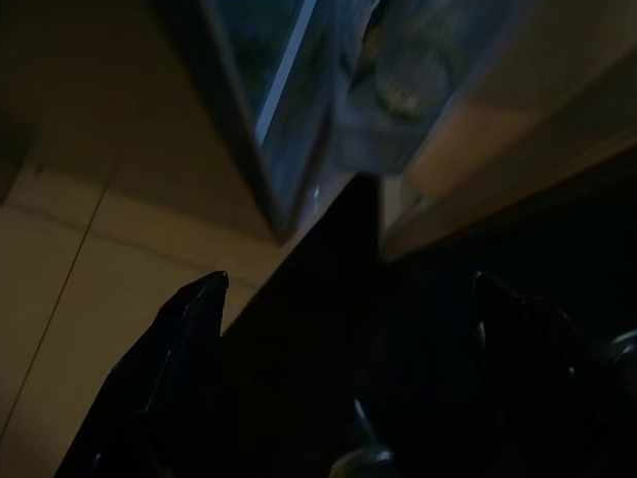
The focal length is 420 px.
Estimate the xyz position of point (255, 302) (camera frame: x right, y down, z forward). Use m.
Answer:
(-0.103, 0.106, 0.713)

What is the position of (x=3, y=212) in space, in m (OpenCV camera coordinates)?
(-0.608, -0.050, 0.825)

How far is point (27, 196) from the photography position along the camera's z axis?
32.63 inches

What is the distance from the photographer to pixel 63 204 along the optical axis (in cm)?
82.0

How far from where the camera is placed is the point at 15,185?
2.740 ft

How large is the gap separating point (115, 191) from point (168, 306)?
2.654 ft

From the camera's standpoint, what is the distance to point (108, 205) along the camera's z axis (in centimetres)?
81.2

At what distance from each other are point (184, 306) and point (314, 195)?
65.1 cm

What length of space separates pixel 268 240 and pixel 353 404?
301 millimetres

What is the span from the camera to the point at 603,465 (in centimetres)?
6.5

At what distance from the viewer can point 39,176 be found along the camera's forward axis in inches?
32.88

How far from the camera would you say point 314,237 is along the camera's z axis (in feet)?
2.376

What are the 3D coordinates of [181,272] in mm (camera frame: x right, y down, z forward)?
(-244, 60, 761)

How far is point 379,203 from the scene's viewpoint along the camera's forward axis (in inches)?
27.94

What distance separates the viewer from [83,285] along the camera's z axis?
787 millimetres
